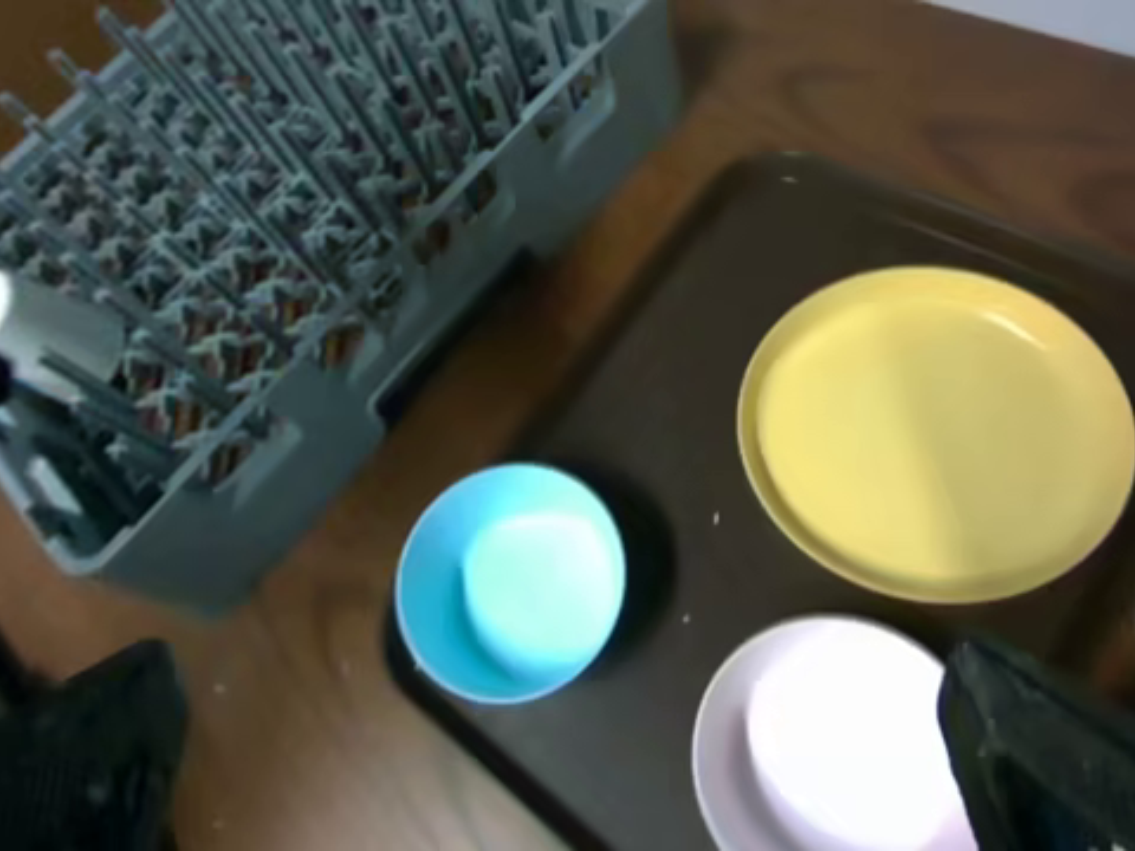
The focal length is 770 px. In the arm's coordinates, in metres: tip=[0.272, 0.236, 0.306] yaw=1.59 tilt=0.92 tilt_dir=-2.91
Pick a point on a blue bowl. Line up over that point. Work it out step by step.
Blue bowl: pixel (514, 566)
Where the gripper would land: (716, 774)
Gap right in the picture ≈ -0.103 m
Gap up in the picture ≈ 0.107 m
Picture right, in the arm's axes = (cos(yaw), sin(yaw)) = (cos(1.59), sin(1.59)) = (-0.019, 1.000)
Picture up, in the arm's axes = (-sin(yaw), cos(yaw)) = (-1.000, -0.019)
Move = gap right · picture right + gap up · picture up = -0.103 · (-0.019, 1.000) + 0.107 · (-1.000, -0.019) = (-0.105, -0.105) m
Target = tip + move = (0.272, 0.236) + (-0.105, -0.105) = (0.167, 0.131) m
Length of the move = √((-0.105)² + (-0.105)²) = 0.148 m
Lined up before the move (within 0.02 m)? 0.148 ≥ 0.02, so no
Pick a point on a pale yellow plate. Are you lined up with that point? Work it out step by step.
Pale yellow plate: pixel (939, 426)
Where the gripper would land: (716, 774)
Gap right in the picture ≈ 0.129 m
Gap up in the picture ≈ 0.168 m
Picture right, in the arm's axes = (cos(yaw), sin(yaw)) = (cos(1.59), sin(1.59)) = (-0.019, 1.000)
Picture up, in the arm's axes = (-sin(yaw), cos(yaw)) = (-1.000, -0.019)
Move = gap right · picture right + gap up · picture up = 0.129 · (-0.019, 1.000) + 0.168 · (-1.000, -0.019) = (-0.170, 0.126) m
Target = tip + move = (0.272, 0.236) + (-0.170, 0.126) = (0.102, 0.362) m
Length of the move = √((-0.170)² + 0.126²) = 0.212 m
Lined up (within 0.02 m)? 0.212 ≥ 0.02, so no
